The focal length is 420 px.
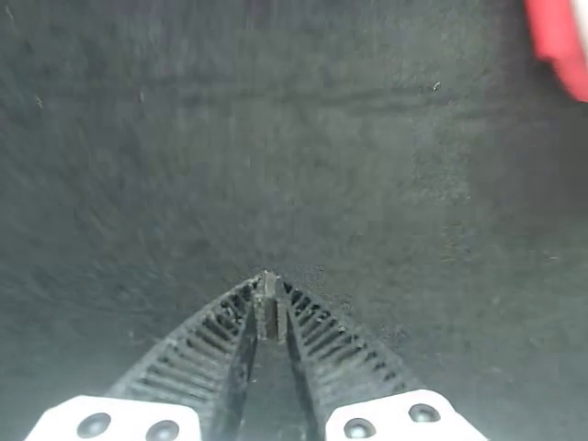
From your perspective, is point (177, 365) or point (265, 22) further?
point (265, 22)

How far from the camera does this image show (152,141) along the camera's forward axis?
16.5cm

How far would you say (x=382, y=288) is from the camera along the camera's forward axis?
157 mm

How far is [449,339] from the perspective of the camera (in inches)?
6.09

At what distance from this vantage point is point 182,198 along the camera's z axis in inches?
6.36

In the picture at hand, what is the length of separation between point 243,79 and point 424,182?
3.25 inches

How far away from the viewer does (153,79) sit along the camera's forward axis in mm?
168

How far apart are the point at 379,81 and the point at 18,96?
14.5cm

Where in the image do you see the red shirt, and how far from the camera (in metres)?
(559, 42), 0.159 metres

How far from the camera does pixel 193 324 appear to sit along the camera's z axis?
101mm

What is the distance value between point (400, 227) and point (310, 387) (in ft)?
0.295

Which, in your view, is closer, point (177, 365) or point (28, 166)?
point (177, 365)

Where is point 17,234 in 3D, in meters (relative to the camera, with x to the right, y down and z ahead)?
(-0.103, 0.008, 0.159)

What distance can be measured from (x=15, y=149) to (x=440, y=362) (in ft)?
0.596

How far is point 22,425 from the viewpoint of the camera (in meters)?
0.149

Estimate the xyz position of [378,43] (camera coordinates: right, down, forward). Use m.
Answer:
(0.036, -0.069, 0.170)

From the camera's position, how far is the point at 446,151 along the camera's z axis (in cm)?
16.5
